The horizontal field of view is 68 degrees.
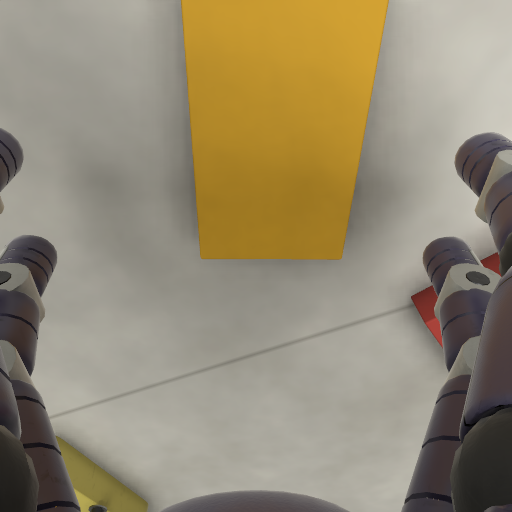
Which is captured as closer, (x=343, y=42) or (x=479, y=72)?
(x=343, y=42)

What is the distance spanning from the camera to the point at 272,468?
1.897 feet

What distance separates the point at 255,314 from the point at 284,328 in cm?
3.8

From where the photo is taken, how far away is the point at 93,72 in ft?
0.860

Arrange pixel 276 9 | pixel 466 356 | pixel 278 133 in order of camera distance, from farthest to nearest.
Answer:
pixel 278 133 → pixel 276 9 → pixel 466 356

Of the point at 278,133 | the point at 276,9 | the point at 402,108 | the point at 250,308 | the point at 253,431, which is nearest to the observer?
the point at 276,9

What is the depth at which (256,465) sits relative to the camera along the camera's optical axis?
0.572 m

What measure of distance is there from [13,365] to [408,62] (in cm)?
28.9

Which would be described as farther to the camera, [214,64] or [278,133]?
[278,133]

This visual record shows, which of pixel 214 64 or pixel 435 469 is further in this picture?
pixel 214 64

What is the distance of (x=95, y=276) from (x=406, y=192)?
293 millimetres

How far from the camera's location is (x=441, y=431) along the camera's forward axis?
0.121 metres

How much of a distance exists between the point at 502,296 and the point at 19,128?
0.321 meters

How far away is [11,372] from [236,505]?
0.120m

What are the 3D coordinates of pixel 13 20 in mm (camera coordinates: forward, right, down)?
(244, -156, -152)

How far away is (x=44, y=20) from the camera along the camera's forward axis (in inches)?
9.62

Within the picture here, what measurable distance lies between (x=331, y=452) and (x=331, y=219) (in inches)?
16.20

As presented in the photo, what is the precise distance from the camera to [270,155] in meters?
0.268

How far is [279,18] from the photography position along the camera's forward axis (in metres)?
0.221

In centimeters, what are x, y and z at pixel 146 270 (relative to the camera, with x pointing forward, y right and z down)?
(36.0, -10.4, 1.4)

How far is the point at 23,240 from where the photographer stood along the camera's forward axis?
201 millimetres

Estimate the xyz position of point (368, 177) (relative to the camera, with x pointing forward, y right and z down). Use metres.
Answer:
(0.311, 0.093, -0.065)

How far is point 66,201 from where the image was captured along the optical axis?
317mm
